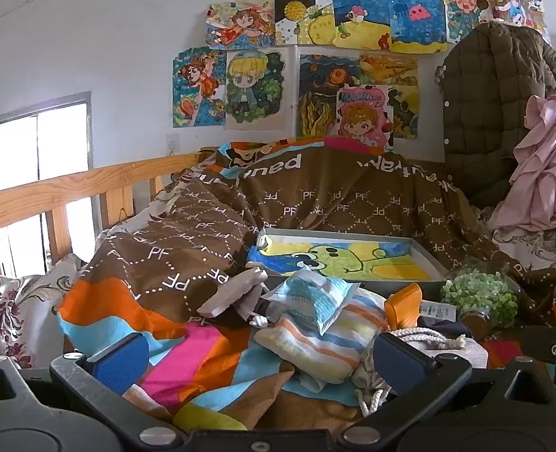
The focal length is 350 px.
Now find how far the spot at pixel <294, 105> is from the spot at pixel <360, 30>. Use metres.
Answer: 0.46 metres.
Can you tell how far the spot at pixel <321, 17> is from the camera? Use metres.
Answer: 1.33 metres.
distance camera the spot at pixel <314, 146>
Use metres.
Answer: 1.10 metres.
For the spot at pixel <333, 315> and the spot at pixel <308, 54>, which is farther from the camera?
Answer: The spot at pixel <308, 54>.
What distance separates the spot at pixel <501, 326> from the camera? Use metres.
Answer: 0.46 metres.
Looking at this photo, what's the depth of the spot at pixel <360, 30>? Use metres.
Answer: 1.32 metres.
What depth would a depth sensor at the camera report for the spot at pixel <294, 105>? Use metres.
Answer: 1.44 metres.
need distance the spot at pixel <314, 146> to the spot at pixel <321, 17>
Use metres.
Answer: 0.71 metres.
